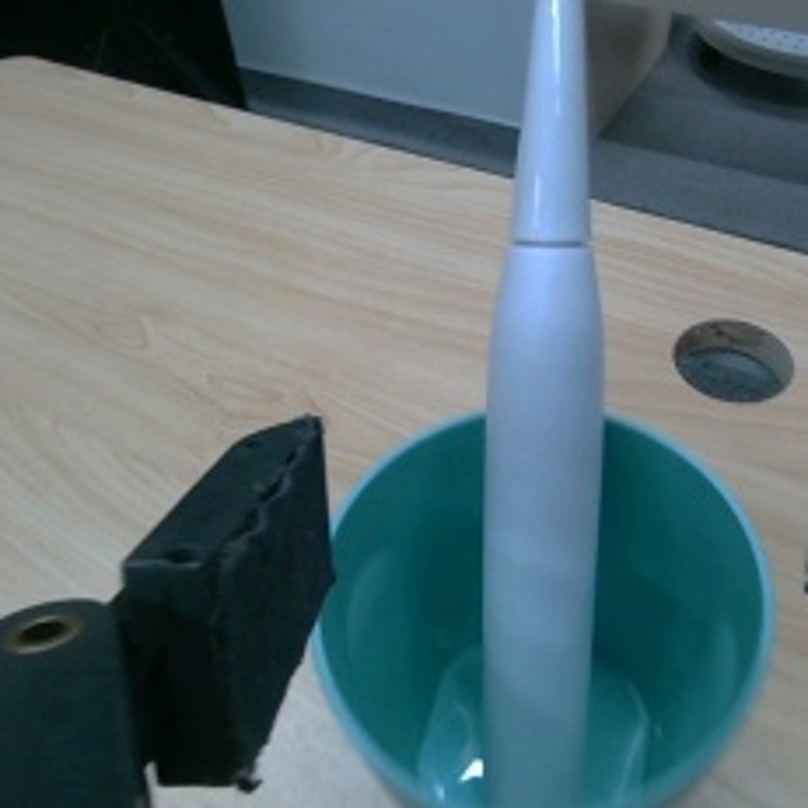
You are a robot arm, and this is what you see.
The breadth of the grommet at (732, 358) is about 5 cm.
